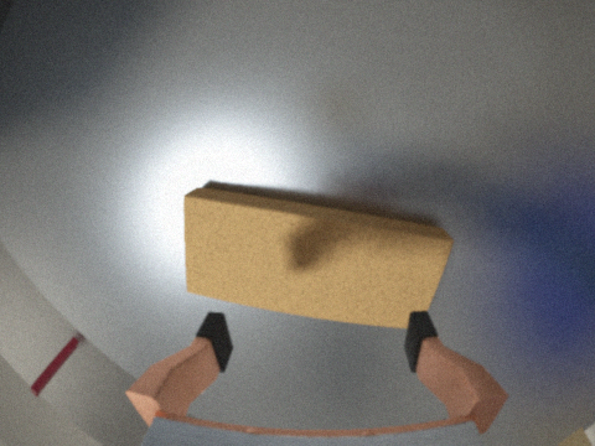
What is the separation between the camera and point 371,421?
0.900ft

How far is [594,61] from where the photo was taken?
11.9 centimetres

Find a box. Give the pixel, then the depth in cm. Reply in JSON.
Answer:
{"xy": [310, 258], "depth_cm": 18.0}

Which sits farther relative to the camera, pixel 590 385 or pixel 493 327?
pixel 590 385

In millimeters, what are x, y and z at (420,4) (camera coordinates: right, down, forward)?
(72, -136, 136)

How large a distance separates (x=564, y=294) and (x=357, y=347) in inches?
8.23

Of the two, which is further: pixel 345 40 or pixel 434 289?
pixel 434 289

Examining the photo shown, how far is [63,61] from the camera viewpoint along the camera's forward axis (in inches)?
6.69

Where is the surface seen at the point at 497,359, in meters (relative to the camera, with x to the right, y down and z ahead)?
(0.198, 0.140, 0.227)

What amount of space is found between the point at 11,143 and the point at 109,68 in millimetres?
168

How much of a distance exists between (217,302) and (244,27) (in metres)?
0.202

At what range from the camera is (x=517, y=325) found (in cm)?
21.0

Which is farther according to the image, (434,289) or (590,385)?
(590,385)

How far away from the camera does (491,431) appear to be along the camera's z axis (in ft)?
0.921

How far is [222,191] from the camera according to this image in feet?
0.631

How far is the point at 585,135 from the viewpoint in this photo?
143 millimetres

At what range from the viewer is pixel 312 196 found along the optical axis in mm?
189

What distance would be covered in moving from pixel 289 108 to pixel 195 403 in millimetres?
331
